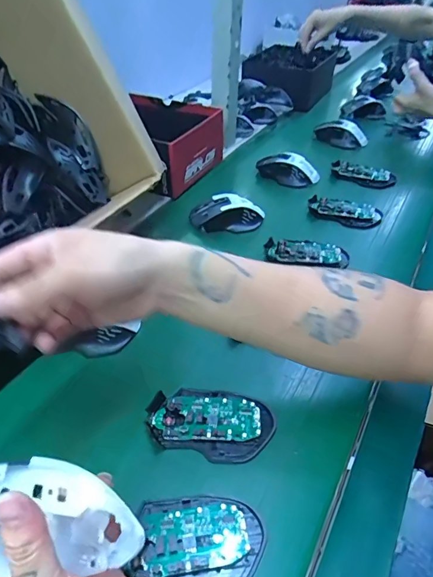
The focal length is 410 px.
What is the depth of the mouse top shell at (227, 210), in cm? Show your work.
Edges: (190, 214), (264, 213)
Physical size ≈ 11.4 cm
Size in pixels = √((264 - 190)² + (214 - 213)²) = 74 px
Depth = focal length · physical size / size in pixels = 410 · 11.4 / 74 = 63.2 cm
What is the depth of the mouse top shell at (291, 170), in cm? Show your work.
Edges: (257, 171), (317, 171)
Physical size ≈ 10.9 cm
Size in pixels = 317 - 257 = 60 px
Depth = focal length · physical size / size in pixels = 410 · 10.9 / 60 = 74.5 cm
